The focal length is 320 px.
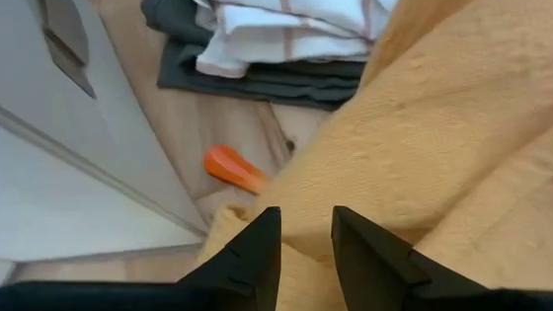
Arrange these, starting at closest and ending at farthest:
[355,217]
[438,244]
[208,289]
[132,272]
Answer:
1. [208,289]
2. [355,217]
3. [438,244]
4. [132,272]

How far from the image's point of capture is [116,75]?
0.839ft

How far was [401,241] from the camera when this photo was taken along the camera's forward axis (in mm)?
78

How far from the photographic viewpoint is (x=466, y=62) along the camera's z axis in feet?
0.419

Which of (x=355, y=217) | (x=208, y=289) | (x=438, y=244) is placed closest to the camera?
(x=208, y=289)

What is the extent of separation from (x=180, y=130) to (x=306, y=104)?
105 mm

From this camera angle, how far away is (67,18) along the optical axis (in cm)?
18.7

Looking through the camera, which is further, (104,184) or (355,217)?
(104,184)

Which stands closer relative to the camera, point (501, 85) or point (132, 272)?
point (501, 85)

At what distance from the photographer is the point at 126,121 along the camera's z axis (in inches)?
8.05

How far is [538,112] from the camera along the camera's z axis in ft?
0.406

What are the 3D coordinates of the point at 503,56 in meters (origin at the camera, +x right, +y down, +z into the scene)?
(0.086, -0.038, 0.124)

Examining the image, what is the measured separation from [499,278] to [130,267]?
209mm

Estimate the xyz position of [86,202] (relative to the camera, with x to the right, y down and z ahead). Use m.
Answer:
(-0.088, 0.022, 0.144)

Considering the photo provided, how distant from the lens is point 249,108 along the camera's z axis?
0.843 ft

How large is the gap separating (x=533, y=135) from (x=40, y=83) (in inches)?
7.58

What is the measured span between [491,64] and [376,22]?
0.333ft

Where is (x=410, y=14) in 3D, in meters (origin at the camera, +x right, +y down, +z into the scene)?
(0.065, -0.069, 0.159)

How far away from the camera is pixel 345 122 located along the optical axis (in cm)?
14.2

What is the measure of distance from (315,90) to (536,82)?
0.139 meters

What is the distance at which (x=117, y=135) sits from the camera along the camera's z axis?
0.558ft

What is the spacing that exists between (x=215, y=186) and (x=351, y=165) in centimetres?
11.9

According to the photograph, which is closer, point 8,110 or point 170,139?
point 8,110
